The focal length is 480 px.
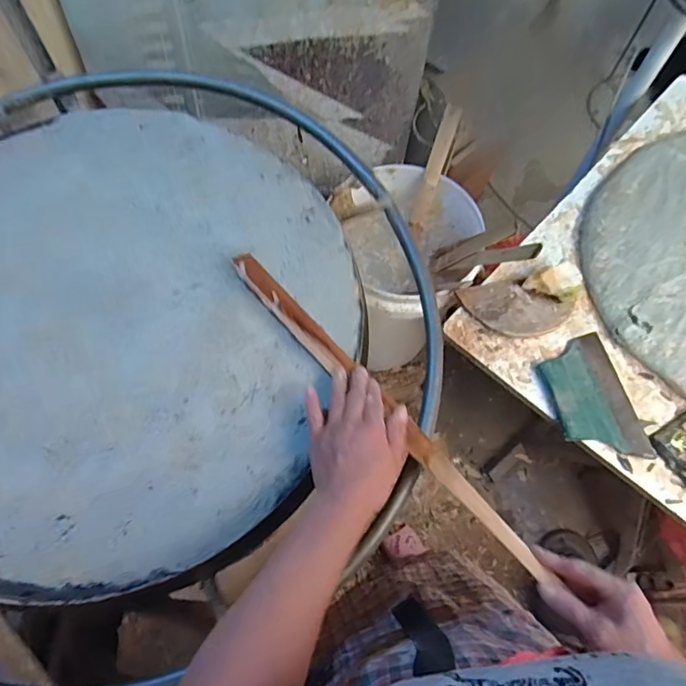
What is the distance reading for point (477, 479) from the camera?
1.36m

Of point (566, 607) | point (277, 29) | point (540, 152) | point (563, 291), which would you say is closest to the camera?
point (566, 607)

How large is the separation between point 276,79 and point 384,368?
59.4 centimetres

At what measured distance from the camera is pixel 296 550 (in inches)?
14.63

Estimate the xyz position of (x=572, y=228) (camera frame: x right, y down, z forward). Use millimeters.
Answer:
(396, -189, 919)

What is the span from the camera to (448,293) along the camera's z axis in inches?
33.23

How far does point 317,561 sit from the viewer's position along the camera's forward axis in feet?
1.21

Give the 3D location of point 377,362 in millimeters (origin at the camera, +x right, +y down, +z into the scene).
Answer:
(71, 55, 1092)

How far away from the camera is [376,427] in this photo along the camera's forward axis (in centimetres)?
46.2

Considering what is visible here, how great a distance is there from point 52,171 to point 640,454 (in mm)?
910

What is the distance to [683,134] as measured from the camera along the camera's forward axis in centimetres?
102.6

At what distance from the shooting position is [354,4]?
846 mm

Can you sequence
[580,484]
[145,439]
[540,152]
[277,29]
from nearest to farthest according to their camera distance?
[145,439] < [277,29] < [580,484] < [540,152]

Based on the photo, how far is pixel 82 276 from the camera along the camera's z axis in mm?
581

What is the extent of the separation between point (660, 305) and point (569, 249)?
170 millimetres

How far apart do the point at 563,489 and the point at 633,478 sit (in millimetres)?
742

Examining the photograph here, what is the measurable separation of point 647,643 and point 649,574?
3.260 ft

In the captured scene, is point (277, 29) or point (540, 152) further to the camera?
point (540, 152)

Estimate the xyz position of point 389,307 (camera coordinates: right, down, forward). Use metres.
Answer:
(0.073, -0.051, 0.840)

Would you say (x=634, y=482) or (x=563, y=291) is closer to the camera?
(x=634, y=482)

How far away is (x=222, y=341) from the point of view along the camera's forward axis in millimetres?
553

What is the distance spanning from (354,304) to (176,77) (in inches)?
19.97

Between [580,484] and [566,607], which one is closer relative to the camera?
[566,607]
